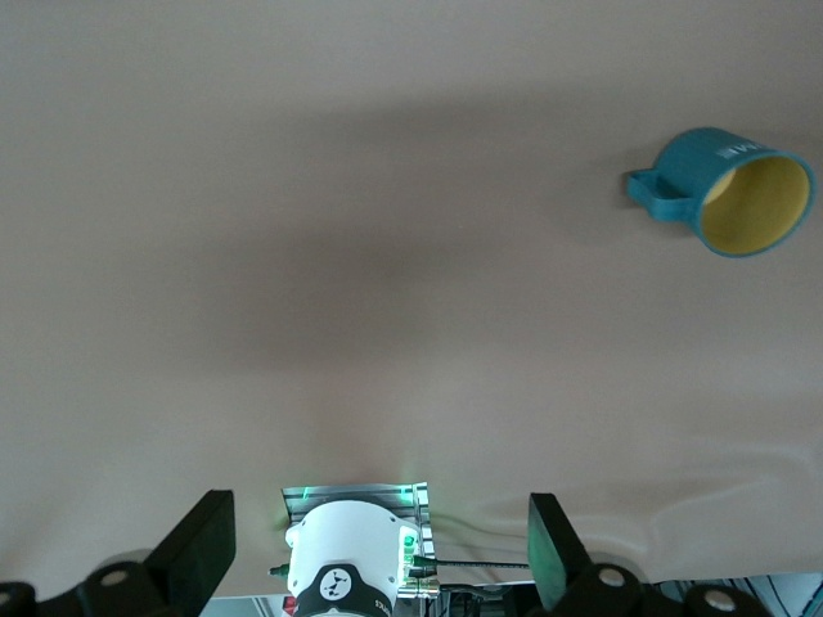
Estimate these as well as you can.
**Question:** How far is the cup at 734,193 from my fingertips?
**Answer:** Approximately 0.412 m.

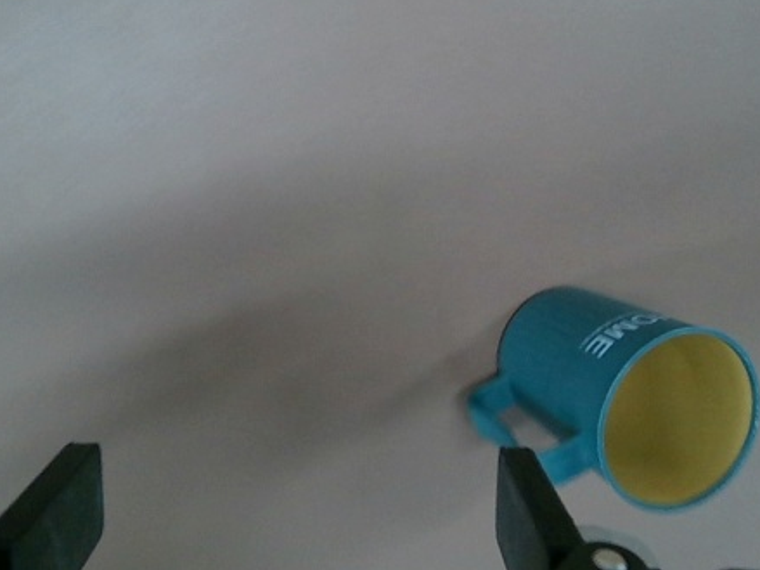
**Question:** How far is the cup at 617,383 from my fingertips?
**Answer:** Approximately 0.169 m.

